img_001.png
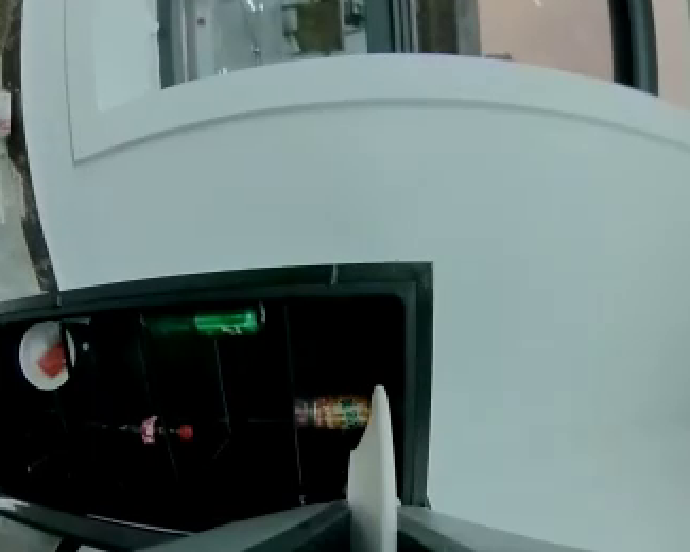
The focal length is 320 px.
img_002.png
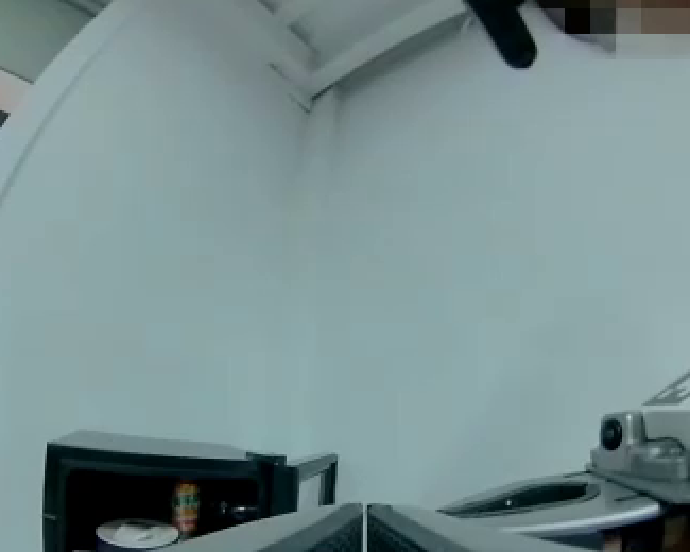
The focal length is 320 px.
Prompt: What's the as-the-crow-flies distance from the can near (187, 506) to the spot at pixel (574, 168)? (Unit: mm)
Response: Approx. 1321 millimetres

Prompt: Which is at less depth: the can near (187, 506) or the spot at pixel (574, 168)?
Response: The can near (187, 506)

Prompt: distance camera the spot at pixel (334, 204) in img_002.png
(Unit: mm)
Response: Approx. 1315 millimetres

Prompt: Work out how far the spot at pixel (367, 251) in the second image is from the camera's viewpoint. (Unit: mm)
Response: Approx. 1124 millimetres

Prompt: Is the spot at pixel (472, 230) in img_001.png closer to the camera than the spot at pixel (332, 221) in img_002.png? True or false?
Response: True

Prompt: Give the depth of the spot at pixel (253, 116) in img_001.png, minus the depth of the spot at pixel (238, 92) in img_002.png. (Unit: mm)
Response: -646 millimetres

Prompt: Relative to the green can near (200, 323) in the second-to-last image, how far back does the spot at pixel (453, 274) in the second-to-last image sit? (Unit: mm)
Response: Approx. 156 millimetres

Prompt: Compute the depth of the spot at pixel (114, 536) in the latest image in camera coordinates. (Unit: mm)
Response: Approx. 363 millimetres

